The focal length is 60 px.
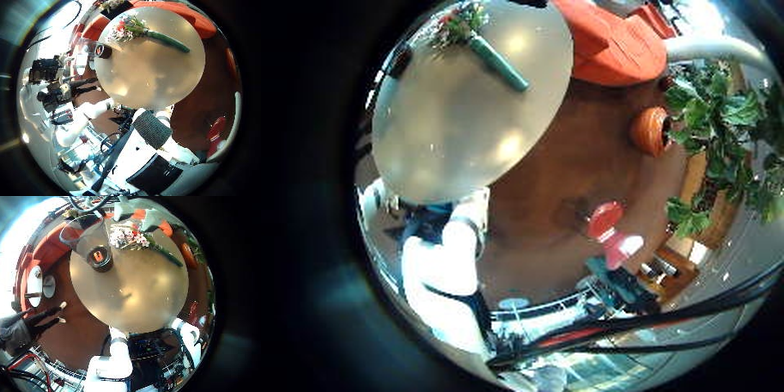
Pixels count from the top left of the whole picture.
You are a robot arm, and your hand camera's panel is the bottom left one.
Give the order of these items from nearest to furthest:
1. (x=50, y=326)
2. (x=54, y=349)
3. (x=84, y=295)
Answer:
1. (x=84, y=295)
2. (x=50, y=326)
3. (x=54, y=349)

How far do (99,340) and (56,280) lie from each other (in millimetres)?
1748

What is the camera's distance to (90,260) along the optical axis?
0.19m

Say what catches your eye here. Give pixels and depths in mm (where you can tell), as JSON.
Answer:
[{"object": "round table", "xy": [149, 297], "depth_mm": 381}, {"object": "bouquet", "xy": [132, 238]}, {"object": "vase", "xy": [100, 258], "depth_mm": 209}]

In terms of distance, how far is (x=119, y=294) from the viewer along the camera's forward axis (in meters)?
0.34

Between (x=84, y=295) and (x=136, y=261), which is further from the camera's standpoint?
(x=136, y=261)

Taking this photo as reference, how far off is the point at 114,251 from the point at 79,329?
1535mm

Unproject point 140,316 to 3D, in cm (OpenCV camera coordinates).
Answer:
(6.1, 12.1, 37.2)

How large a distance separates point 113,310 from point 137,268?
10.45 inches

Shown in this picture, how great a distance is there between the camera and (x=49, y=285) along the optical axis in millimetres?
689

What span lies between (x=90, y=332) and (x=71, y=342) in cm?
76.1

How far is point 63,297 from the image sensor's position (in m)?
0.85

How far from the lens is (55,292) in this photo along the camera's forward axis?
78.7cm

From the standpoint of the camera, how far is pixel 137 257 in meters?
0.36

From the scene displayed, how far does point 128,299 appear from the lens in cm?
35.3

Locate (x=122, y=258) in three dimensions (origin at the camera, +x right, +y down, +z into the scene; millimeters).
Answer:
(-31, -198, 344)

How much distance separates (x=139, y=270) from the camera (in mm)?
366

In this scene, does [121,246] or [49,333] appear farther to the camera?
[49,333]
